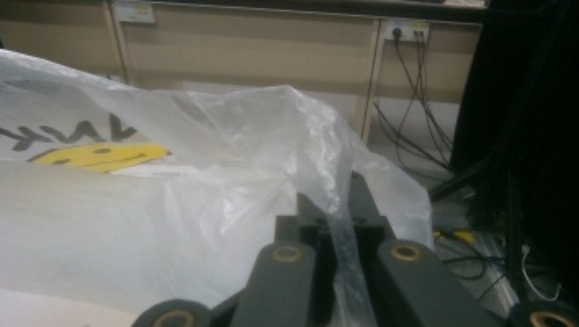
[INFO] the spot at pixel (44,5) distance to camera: 1636 millimetres
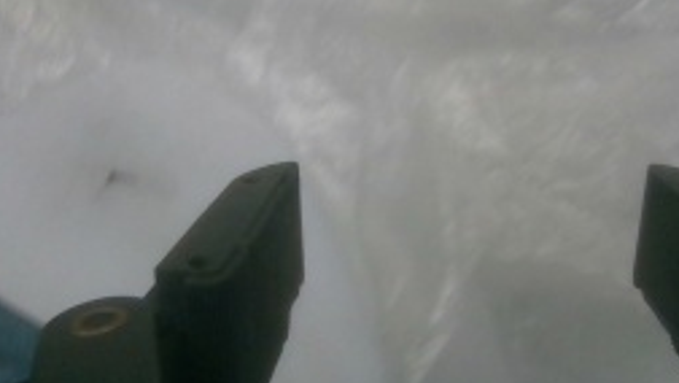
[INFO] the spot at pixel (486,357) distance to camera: 149 millimetres
